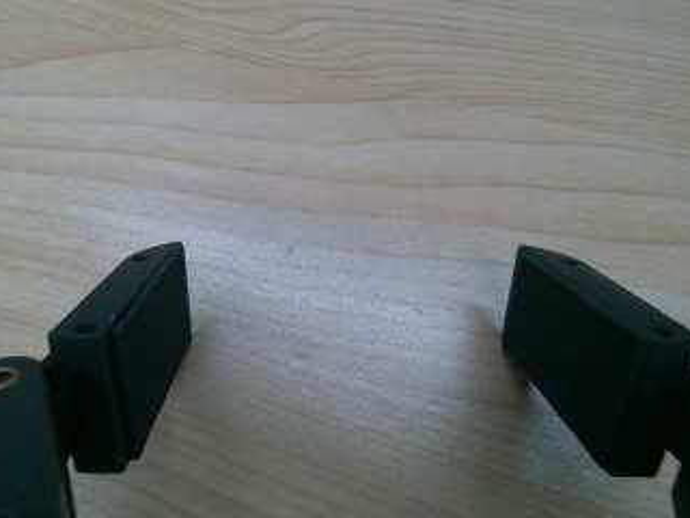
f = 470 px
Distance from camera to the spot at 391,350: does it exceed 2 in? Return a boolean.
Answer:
true
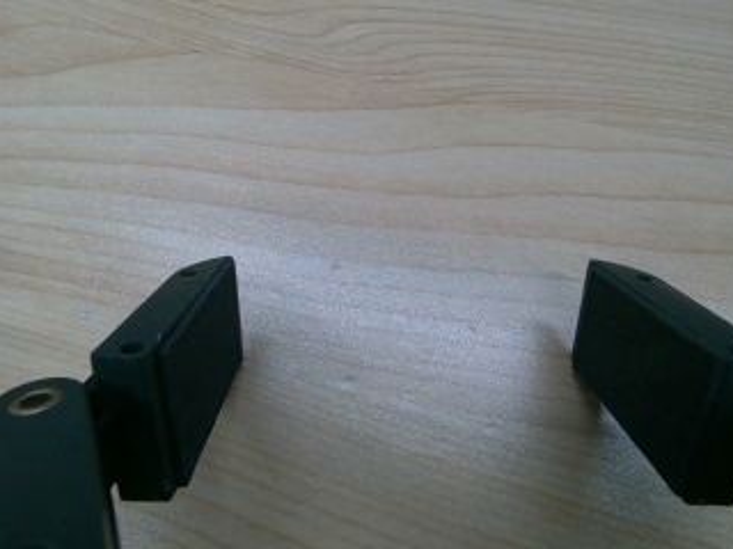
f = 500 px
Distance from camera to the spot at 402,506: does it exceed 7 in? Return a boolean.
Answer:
false
